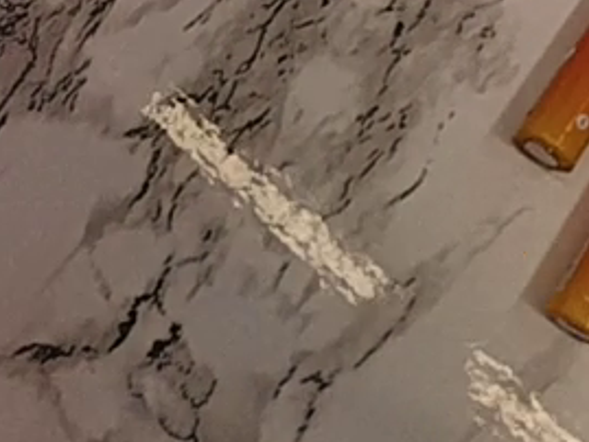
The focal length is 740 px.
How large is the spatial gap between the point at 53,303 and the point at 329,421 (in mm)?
48

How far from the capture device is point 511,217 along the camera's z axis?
107 mm

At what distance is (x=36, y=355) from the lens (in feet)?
0.377

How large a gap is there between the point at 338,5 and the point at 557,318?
61mm

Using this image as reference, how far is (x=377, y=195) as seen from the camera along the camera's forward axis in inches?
4.37

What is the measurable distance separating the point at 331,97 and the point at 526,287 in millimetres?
42

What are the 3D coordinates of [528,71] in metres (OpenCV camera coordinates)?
(0.037, -0.024, 0.111)

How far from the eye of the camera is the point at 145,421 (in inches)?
4.35

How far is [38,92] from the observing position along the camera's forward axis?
0.123 meters

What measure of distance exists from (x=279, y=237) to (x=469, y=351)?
33 millimetres

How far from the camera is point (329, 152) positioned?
11.3cm

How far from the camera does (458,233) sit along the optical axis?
0.108 m

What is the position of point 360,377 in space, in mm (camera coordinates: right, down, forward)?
(9, 23, 107)

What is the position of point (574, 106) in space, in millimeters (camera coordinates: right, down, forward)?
(41, -17, 102)

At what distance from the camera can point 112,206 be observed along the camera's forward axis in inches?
4.61

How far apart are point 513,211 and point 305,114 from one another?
35 mm

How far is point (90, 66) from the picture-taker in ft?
0.401
